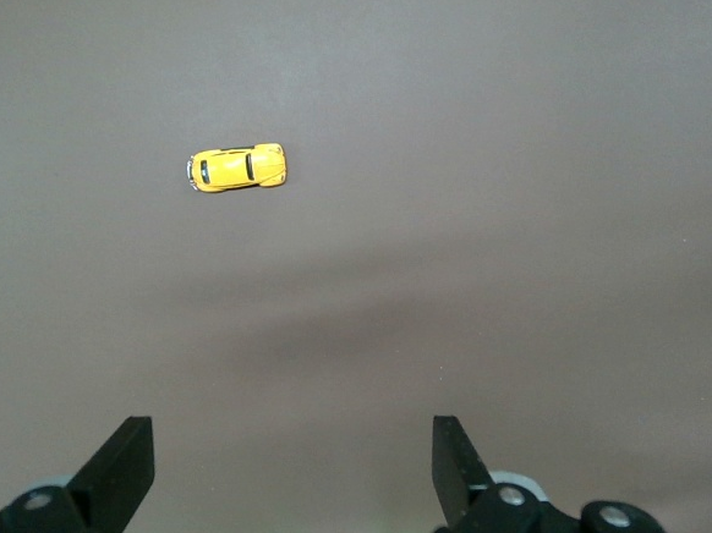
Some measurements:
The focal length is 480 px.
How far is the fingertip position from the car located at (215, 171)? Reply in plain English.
Something like 404 mm.

